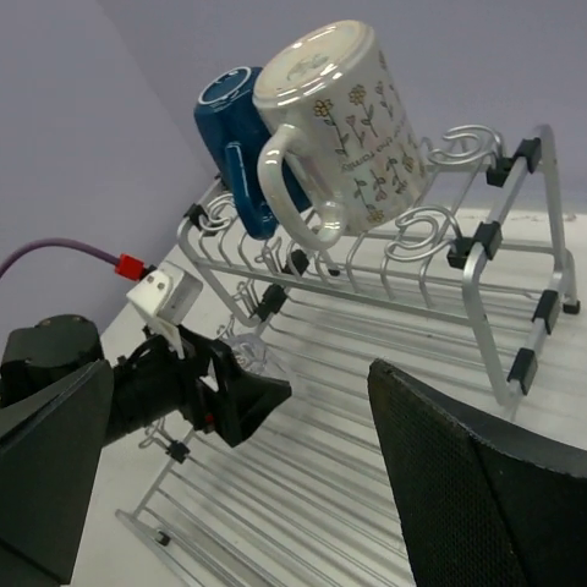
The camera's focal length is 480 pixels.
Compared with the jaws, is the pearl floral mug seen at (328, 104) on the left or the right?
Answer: right
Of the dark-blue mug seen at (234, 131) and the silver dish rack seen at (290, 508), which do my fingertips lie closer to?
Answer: dark-blue mug
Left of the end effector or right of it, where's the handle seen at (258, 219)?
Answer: right
